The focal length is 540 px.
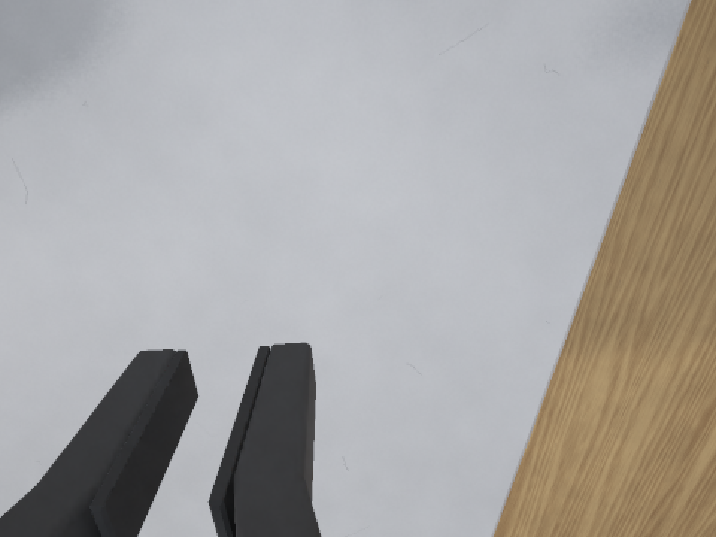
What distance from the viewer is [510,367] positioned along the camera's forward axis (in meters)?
0.208

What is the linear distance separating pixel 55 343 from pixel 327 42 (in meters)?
0.152

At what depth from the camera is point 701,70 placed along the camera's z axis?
2.470 feet

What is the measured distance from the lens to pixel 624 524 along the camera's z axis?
1.123m

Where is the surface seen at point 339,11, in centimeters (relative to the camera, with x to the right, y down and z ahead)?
(-0.5, -7.6, 15.9)

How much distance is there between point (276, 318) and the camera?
203 mm

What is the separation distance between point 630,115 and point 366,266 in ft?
0.327

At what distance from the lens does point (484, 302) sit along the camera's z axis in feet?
0.646

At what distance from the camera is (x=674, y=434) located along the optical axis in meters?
1.021

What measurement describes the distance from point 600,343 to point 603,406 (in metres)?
0.142

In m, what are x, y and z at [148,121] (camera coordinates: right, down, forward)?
(-0.067, -0.047, 0.175)

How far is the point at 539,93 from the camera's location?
0.546 feet

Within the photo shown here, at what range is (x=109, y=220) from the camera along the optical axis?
190mm

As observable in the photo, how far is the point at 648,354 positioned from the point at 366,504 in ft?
2.885

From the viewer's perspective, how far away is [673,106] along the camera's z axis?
2.541ft

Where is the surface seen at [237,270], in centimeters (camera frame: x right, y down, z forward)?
(-4.3, 0.1, 19.6)
